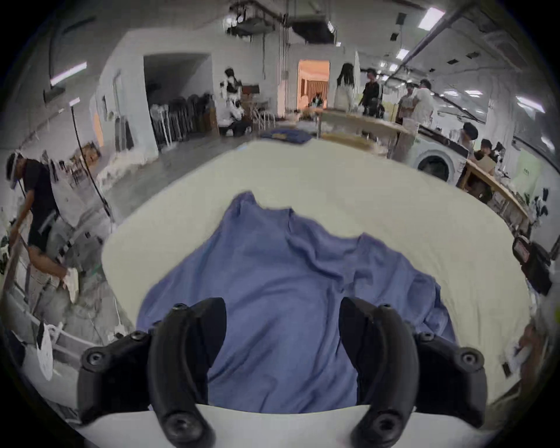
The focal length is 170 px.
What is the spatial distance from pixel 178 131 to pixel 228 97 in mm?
1682

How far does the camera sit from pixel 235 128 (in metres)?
2.940

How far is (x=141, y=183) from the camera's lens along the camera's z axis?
1854 millimetres

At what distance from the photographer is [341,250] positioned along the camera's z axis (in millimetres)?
283

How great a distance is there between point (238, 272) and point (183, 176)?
220.8 centimetres

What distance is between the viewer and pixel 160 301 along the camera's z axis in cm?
20.6

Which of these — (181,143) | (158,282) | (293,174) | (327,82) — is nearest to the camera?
(158,282)

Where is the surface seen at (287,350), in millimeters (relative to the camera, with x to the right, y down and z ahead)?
(10, 163, 175)

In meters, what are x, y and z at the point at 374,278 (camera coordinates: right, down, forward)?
(0.162, 0.094, 0.247)

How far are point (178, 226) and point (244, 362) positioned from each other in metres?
0.303

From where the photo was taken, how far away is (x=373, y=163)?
689 millimetres

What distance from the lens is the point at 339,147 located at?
828 mm

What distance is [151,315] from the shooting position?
0.185 meters

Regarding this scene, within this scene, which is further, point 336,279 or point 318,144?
point 318,144

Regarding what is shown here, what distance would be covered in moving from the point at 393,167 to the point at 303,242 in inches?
28.75

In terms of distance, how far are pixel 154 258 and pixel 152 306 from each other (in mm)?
102

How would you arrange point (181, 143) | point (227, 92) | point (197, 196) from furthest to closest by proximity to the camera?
point (181, 143), point (227, 92), point (197, 196)

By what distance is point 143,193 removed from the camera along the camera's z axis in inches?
65.51

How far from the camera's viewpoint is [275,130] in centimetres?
86.0

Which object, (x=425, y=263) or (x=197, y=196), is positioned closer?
(x=425, y=263)

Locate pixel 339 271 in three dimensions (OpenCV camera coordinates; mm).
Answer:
(97, 77, 256)

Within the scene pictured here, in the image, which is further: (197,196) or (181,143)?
(181,143)

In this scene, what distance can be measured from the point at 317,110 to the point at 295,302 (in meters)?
1.499
